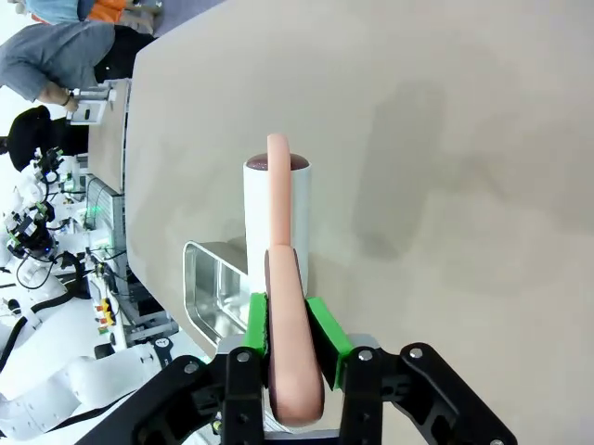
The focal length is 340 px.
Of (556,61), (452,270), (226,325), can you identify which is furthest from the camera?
(226,325)

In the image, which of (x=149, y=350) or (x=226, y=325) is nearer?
(x=226, y=325)

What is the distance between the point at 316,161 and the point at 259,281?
0.543 ft

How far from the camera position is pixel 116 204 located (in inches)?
60.25

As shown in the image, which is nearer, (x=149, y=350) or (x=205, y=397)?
(x=205, y=397)

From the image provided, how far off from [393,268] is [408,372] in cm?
18.8

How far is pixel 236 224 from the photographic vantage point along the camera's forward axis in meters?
0.45

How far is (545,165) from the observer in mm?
183

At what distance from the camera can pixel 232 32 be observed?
42.4 centimetres

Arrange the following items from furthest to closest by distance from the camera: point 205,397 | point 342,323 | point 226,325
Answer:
point 226,325, point 342,323, point 205,397

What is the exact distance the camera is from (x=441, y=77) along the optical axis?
230mm

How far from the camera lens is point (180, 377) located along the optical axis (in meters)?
0.09

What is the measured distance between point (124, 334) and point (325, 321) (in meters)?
1.88

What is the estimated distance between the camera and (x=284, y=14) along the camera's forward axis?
1.131ft

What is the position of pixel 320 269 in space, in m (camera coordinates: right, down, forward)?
(0.024, 0.043, 0.343)

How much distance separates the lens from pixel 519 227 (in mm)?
202

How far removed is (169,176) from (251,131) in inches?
10.60

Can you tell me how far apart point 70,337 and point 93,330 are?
279 mm

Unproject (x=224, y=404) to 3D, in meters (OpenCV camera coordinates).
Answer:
(-0.020, 0.048, 0.082)

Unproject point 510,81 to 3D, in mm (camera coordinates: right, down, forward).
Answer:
(152, -105, 191)

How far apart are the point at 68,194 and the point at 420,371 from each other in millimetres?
3235

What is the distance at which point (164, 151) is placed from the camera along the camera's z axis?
0.61 metres

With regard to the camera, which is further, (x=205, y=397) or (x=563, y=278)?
(x=563, y=278)
